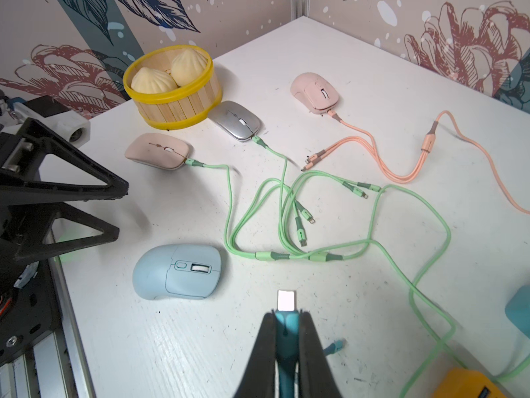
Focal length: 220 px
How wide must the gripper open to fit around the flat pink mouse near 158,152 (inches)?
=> approx. 2.2 inches
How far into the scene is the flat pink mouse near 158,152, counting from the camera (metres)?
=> approx. 0.361 metres
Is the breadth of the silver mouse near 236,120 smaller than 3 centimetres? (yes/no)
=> no
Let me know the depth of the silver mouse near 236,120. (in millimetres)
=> approx. 392 millimetres
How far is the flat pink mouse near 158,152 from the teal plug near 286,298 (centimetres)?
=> approx. 35.7 centimetres
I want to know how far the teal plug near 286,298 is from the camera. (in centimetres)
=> approx. 9.1 centimetres
